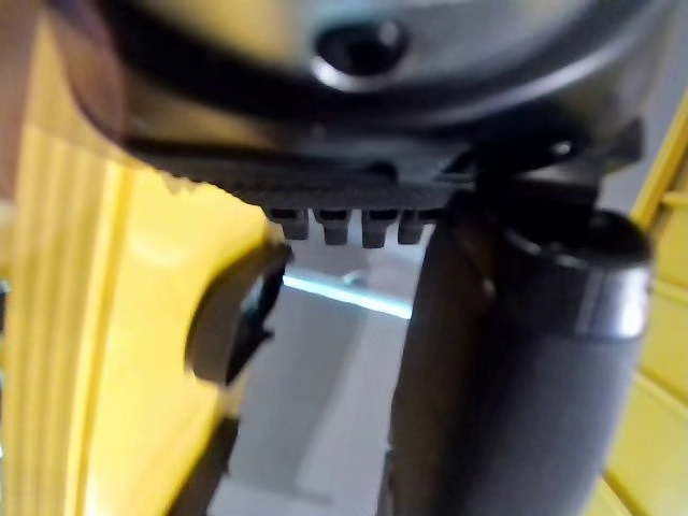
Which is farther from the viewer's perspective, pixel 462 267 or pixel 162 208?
pixel 162 208

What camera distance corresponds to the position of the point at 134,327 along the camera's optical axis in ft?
0.66

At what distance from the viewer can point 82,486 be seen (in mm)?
206

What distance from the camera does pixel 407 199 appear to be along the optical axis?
0.07 meters

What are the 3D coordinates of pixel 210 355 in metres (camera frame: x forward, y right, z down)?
(0.282, -0.132, 0.070)

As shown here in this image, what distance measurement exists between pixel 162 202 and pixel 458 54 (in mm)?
195

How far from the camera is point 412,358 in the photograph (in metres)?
0.07

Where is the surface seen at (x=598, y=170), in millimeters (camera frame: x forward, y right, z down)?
(50, 37, -16)

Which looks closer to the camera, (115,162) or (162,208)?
(115,162)

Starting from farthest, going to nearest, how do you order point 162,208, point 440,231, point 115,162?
point 162,208, point 115,162, point 440,231

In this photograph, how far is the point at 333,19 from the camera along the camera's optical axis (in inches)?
1.47

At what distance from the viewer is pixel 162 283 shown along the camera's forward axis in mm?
216

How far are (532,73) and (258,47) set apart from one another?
3.4 centimetres

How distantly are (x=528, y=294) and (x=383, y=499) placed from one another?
71 millimetres

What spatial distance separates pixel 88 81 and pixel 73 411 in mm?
207

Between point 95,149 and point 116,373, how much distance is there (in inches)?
5.43

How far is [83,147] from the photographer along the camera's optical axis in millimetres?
127

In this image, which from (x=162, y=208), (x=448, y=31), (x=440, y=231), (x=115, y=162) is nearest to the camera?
(x=448, y=31)

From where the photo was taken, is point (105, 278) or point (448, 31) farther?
point (105, 278)

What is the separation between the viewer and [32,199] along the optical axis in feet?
0.43

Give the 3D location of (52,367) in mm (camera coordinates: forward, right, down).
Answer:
(166, -161, 48)

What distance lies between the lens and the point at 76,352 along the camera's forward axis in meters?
0.16

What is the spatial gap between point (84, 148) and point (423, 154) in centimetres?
14.7
